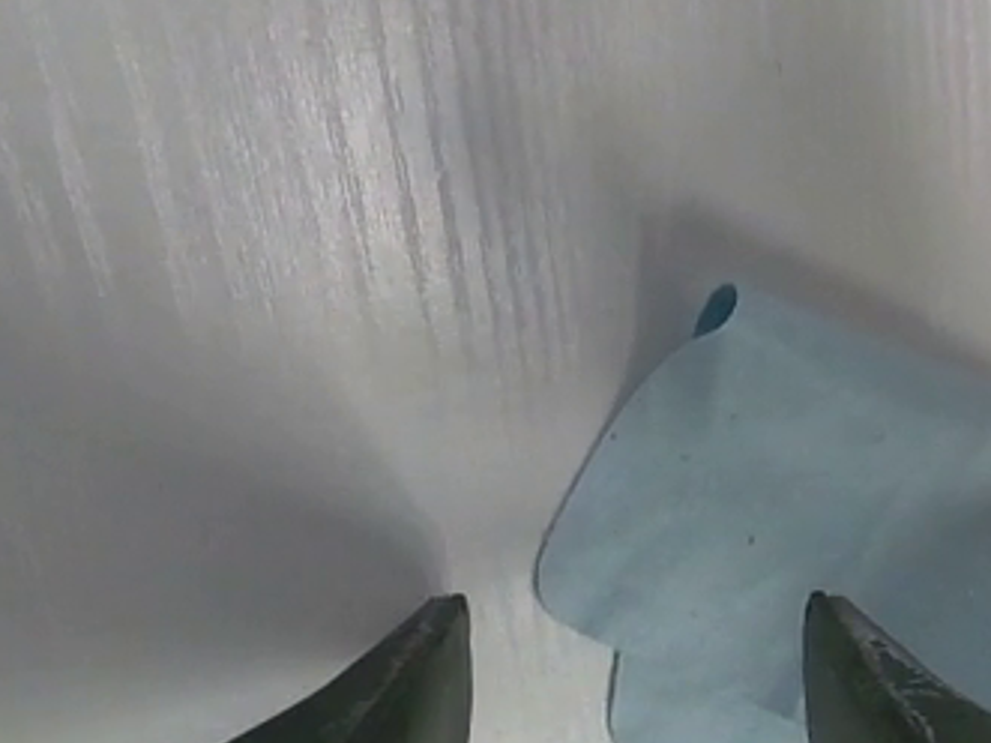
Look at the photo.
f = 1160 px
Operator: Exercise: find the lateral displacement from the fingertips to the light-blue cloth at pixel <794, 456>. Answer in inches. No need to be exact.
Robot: My estimate is 1 in right.
